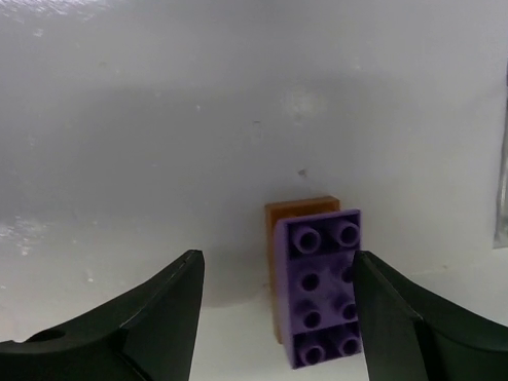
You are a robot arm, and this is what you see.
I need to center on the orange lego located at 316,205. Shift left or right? Hmm, right.
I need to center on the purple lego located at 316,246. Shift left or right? Hmm, right.
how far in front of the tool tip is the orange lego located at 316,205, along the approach It's 3.2 centimetres.
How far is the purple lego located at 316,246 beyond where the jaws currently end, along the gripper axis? About 0.8 centimetres along the axis.
